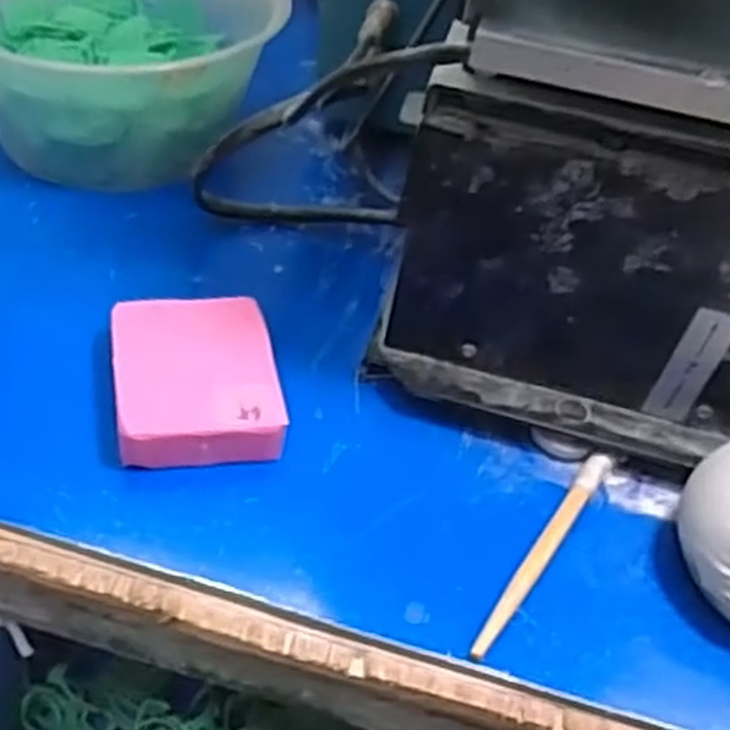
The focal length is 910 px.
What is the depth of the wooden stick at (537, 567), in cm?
30.3
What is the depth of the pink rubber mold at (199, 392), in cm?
33.8
